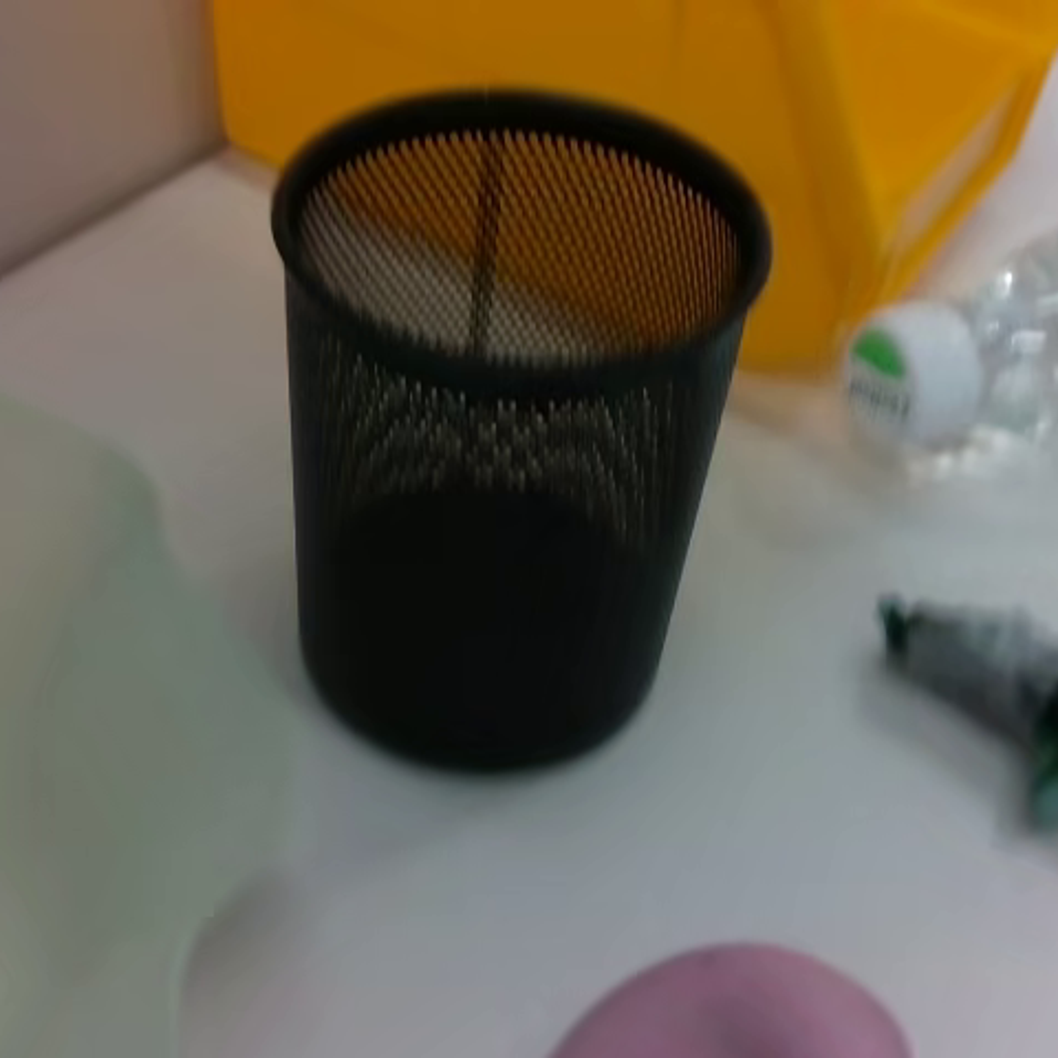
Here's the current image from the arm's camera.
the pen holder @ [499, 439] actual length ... 12.9 cm
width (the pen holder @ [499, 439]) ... 7.5 cm
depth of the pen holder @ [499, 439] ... 20.7 cm
